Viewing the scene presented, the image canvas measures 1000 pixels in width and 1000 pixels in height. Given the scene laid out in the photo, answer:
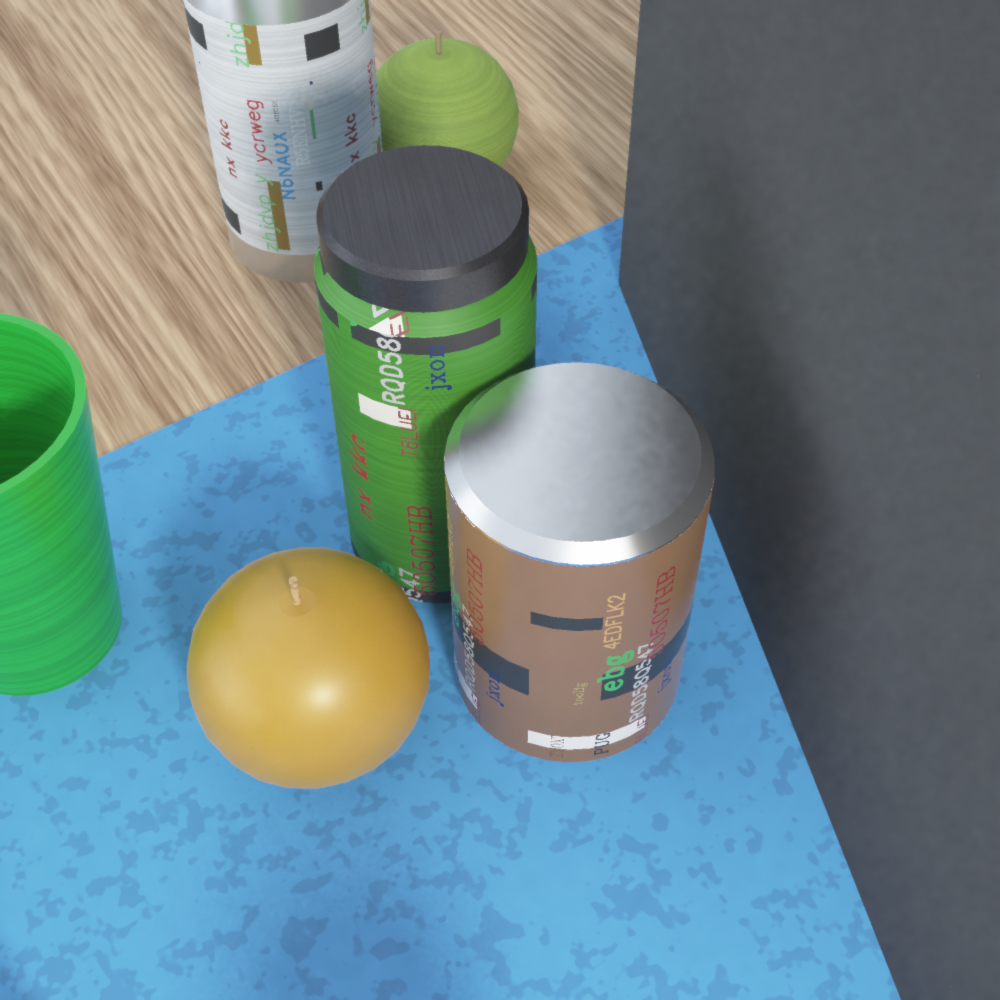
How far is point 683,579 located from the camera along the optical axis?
387mm

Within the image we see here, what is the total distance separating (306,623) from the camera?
39.5cm

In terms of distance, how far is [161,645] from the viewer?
47.0 centimetres

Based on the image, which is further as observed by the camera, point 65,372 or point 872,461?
point 65,372

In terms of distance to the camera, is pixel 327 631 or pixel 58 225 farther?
pixel 58 225

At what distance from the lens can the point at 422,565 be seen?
45.8 cm

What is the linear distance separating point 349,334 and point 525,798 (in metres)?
0.154

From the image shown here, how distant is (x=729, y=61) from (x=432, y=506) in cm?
16.0

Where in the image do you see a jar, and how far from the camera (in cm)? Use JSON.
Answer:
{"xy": [417, 336], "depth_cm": 38.0}

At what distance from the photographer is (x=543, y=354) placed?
1.840 ft

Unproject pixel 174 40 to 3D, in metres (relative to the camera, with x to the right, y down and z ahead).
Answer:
(-0.166, -0.235, 0.713)

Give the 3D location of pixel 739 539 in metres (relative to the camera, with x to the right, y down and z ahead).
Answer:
(0.081, 0.013, 0.475)

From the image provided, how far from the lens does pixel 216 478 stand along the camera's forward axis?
1.702 ft

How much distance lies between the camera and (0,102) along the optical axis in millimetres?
678

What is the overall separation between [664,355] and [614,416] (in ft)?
0.503

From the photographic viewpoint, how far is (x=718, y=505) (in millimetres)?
493

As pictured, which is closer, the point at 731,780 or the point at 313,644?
the point at 313,644

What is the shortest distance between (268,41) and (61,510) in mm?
203
